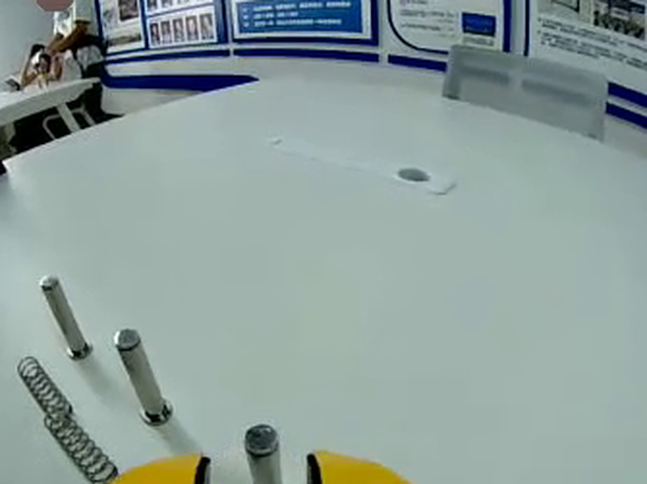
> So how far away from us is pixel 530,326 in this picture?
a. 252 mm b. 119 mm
a
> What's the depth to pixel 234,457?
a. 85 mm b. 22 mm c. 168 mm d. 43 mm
c
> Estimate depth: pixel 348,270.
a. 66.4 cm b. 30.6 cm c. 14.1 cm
b
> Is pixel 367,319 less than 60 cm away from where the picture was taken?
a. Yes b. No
a
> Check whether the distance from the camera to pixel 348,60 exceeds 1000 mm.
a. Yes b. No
a
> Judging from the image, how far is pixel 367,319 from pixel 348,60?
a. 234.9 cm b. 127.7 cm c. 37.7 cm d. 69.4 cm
a
